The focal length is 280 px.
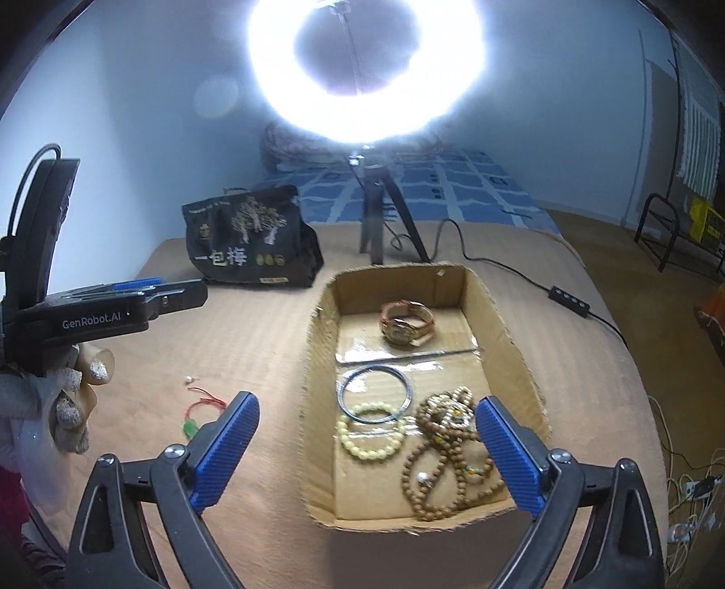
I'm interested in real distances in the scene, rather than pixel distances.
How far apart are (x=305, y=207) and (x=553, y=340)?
64.8cm

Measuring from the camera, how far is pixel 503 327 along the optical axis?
239 mm

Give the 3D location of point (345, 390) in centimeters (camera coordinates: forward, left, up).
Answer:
(27.3, 1.9, -7.6)

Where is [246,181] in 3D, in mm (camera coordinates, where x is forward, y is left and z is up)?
(944, 471, 532)

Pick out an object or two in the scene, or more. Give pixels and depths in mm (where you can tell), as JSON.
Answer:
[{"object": "pale bead bracelet", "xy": [369, 437]}, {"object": "black printed bag", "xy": [249, 240], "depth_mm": 392}, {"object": "open cardboard box", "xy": [494, 340], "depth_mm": 256}, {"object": "black tripod", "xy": [376, 218], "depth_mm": 345}, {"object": "thin dark bangle", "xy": [376, 394]}, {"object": "glaring ring light", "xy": [367, 68]}]

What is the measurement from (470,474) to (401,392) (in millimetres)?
107

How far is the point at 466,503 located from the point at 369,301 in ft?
0.814

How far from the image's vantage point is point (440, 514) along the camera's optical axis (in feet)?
0.516

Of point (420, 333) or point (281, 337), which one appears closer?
point (420, 333)

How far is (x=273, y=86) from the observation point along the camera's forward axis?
0.244 metres

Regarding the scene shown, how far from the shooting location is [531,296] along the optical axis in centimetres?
35.3

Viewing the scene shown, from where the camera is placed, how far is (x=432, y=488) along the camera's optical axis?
18.9 centimetres

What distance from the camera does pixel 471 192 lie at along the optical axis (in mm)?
712

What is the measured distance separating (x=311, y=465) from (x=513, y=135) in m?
1.746

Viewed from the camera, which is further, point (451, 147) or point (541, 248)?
point (451, 147)

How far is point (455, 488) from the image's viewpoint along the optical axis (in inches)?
7.34

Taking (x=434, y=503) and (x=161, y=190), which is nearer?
(x=434, y=503)

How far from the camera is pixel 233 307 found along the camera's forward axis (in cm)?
39.7
